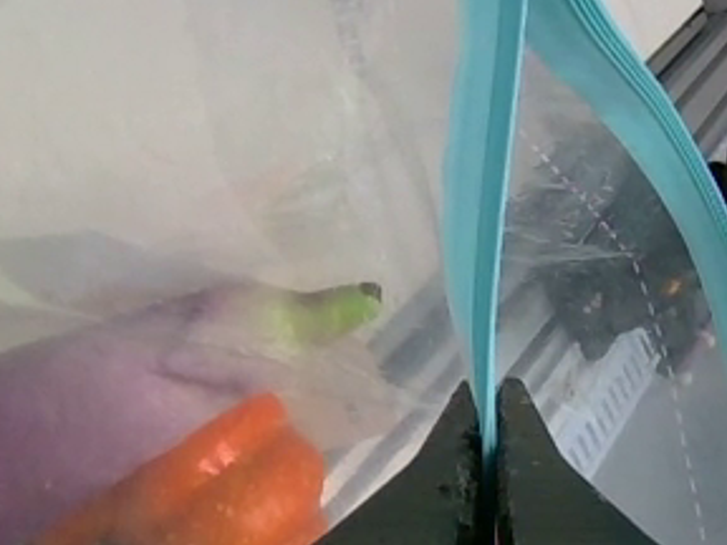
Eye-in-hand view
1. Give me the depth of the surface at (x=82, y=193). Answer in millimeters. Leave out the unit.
349
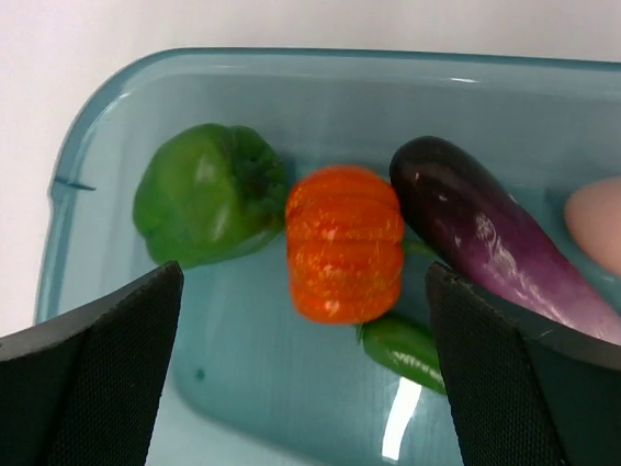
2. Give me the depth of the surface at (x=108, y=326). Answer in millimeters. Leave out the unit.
89
